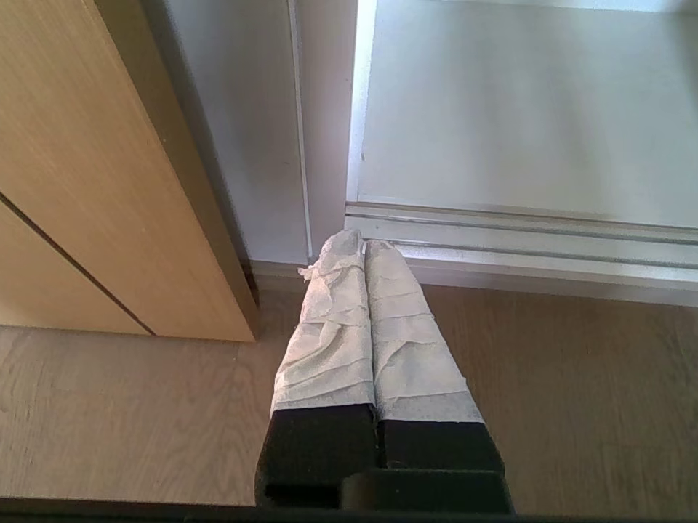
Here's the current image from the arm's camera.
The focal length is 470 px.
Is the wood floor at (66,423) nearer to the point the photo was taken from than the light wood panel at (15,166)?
No
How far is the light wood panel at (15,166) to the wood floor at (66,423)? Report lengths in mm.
477 millimeters
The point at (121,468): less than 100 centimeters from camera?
Yes
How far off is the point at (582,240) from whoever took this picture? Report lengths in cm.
78.3 centimeters
